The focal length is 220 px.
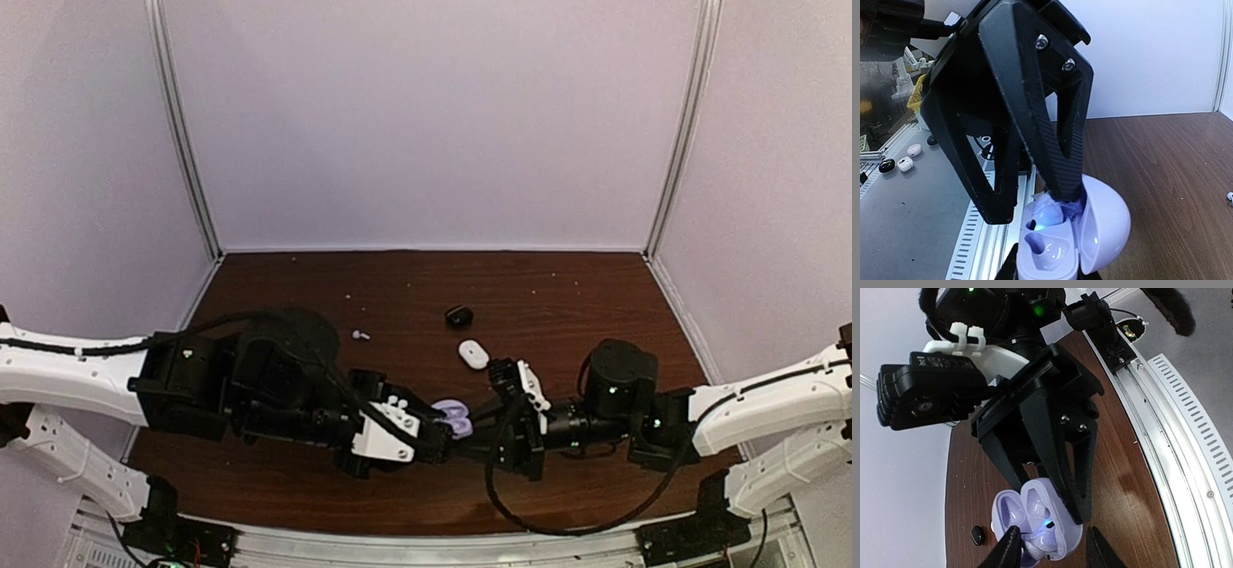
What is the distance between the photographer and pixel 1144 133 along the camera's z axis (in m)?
0.57

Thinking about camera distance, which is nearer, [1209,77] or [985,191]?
[985,191]

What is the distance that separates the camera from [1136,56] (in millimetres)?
615

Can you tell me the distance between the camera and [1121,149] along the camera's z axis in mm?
513

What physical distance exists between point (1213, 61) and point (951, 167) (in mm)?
951

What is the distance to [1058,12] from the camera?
10.0cm

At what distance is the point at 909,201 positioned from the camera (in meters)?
0.40

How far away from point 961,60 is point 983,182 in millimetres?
61

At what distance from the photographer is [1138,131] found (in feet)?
1.89

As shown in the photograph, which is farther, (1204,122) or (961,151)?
(1204,122)

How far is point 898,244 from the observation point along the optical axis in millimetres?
303

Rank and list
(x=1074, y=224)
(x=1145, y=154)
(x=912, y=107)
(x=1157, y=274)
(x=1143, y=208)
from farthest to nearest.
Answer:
(x=912, y=107) → (x=1145, y=154) → (x=1143, y=208) → (x=1157, y=274) → (x=1074, y=224)

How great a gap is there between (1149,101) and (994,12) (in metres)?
0.74

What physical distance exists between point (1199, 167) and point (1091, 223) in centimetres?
49.5

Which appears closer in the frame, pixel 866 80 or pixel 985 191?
pixel 985 191

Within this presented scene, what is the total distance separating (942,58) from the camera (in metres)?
0.10

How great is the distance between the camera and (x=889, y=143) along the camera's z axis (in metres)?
0.64

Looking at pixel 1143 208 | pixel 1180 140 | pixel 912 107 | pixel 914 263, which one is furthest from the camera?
pixel 912 107

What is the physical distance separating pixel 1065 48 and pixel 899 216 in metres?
0.46

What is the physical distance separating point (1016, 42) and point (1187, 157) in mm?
534

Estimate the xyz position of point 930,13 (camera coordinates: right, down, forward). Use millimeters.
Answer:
(-66, -73, 96)

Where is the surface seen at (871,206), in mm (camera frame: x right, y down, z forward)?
(-420, 161, 382)

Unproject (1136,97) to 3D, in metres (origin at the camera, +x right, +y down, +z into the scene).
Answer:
(0.312, -0.146, 0.688)
